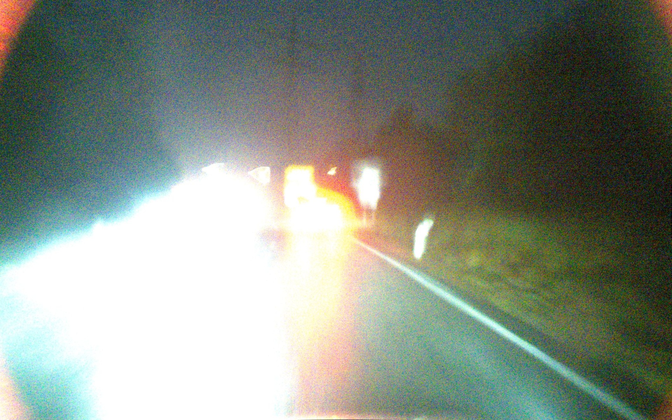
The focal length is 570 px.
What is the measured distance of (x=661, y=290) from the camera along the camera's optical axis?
35.3 feet

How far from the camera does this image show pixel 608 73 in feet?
53.7

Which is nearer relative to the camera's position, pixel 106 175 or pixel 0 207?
pixel 0 207

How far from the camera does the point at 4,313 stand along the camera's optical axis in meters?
8.03

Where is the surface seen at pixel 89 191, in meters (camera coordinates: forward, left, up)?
(25.65, 11.42, 0.65)

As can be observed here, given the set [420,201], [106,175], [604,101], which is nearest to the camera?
[604,101]

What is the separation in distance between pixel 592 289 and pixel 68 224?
63.8ft

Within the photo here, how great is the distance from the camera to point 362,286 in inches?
413

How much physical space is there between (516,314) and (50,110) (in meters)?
25.4

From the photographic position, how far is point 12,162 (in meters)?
19.3

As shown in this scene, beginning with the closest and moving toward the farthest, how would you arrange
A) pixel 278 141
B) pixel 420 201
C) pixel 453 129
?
1. pixel 453 129
2. pixel 420 201
3. pixel 278 141

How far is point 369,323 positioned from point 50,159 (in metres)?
20.4

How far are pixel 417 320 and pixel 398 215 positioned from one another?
3184cm

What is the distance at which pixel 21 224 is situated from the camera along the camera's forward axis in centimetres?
1970

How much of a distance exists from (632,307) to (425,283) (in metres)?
3.75

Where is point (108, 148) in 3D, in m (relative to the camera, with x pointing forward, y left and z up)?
(34.54, 14.24, 3.41)

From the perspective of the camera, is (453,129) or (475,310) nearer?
(475,310)

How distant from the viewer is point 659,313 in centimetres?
837

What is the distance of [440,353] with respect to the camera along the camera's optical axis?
5861mm

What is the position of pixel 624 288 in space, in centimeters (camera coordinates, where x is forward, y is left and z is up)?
(1133, -568, -157)

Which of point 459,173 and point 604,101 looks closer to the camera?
point 604,101

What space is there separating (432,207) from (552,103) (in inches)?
644

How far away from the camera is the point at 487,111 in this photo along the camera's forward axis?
24.4 metres
